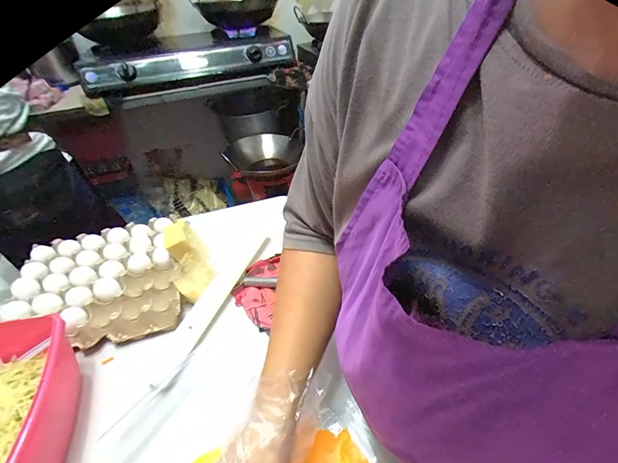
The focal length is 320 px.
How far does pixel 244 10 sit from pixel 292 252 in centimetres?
116.3

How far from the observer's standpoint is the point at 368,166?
0.219 metres

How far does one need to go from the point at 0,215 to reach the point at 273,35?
101.7 cm

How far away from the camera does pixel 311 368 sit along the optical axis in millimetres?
328

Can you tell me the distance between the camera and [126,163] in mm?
1441

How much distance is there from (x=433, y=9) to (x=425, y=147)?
0.076m

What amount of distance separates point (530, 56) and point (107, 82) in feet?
3.892

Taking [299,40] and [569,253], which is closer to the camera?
[569,253]

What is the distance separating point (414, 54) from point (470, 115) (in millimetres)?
54

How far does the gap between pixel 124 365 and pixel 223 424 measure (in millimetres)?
181

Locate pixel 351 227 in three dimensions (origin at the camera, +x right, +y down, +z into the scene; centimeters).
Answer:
(3.2, -0.3, 24.2)

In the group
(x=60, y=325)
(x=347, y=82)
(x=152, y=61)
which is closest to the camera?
(x=347, y=82)

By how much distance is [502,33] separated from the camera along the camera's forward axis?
146 mm

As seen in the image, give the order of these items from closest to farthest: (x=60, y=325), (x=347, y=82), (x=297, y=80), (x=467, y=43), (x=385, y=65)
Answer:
(x=467, y=43)
(x=385, y=65)
(x=347, y=82)
(x=60, y=325)
(x=297, y=80)

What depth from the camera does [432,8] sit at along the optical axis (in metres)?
0.176

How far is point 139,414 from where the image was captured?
1.392 feet

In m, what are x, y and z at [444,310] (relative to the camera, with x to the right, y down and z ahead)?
(0.078, 0.045, 0.183)

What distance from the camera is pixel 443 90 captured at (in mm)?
168

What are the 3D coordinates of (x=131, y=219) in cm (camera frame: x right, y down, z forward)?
(-80.6, -5.6, 144.4)

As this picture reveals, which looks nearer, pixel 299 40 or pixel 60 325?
pixel 60 325

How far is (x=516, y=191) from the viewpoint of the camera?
0.143 metres

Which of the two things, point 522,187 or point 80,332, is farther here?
point 80,332

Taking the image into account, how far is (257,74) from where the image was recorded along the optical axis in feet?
3.785
